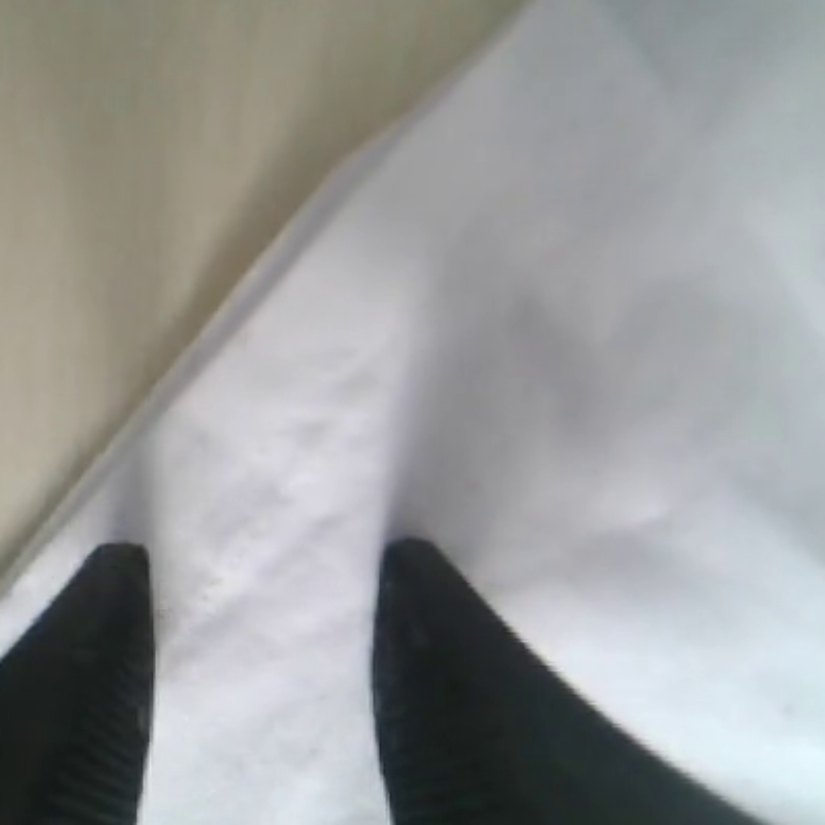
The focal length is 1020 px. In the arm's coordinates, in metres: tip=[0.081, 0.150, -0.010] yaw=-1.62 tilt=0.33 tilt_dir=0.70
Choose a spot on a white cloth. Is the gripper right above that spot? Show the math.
White cloth: pixel (591, 334)
Where the gripper would land: (277, 623)
Error right in the picture ≈ 0.033 m
Error up in the picture ≈ 0.036 m
Picture right, in the arm's axes = (cos(yaw), sin(yaw)) = (cos(-1.62), sin(-1.62)) = (-0.049, -0.999)
Picture up, in the arm's axes = (-sin(yaw), cos(yaw)) = (0.999, -0.049)
Move = error right × picture right + error up × picture up = 0.033 × (-0.049, -0.999) + 0.036 × (0.999, -0.049) = (0.034, -0.035) m
Goal = tip + move = (0.081, 0.150) + (0.034, -0.035) = (0.115, 0.115) m
Length of the move = √(0.034² + (-0.035)²) = 0.049 m
Lined up (within 0.02 m)? 0.049 ≥ 0.02, so no
